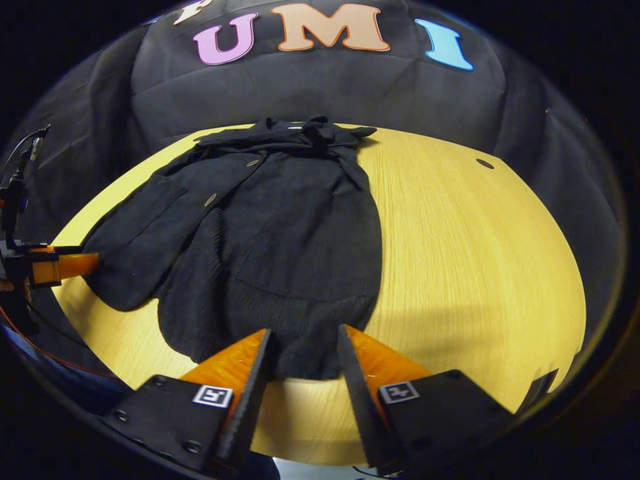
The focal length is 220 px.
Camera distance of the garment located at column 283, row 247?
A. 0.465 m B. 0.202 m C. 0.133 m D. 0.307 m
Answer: B
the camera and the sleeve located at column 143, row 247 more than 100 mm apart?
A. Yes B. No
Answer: A
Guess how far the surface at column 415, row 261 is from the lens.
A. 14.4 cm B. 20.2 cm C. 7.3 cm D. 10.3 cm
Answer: B
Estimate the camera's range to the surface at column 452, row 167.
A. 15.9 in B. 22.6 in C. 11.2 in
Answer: A
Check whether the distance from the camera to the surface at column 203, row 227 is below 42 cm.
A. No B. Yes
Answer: B
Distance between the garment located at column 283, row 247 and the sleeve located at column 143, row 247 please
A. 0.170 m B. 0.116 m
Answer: A
